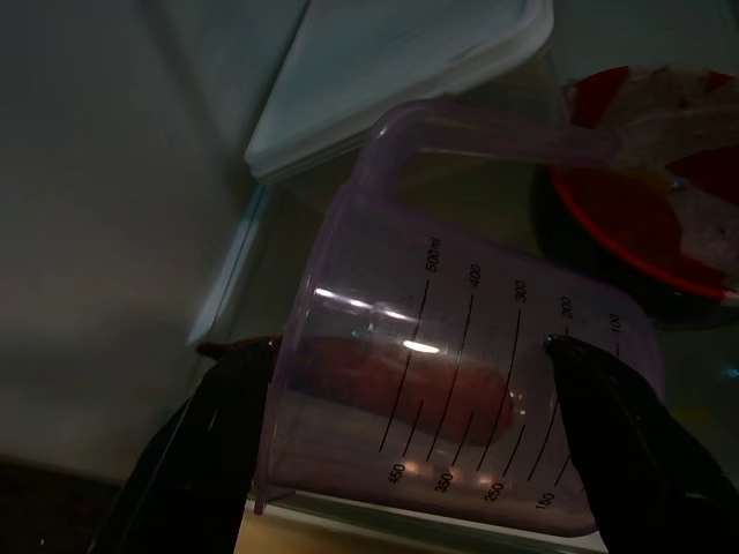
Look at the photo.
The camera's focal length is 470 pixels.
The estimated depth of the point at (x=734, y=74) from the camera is 219 millimetres.
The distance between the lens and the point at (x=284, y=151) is 202 millimetres.
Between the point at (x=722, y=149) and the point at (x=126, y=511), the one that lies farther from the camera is the point at (x=722, y=149).
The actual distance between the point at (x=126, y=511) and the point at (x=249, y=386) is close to 31 millimetres.
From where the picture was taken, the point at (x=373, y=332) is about 108 millimetres away.
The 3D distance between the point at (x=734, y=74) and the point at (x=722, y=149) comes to 39 millimetres.
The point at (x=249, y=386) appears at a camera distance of 90 millimetres.
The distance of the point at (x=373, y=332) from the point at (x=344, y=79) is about 133 millimetres.
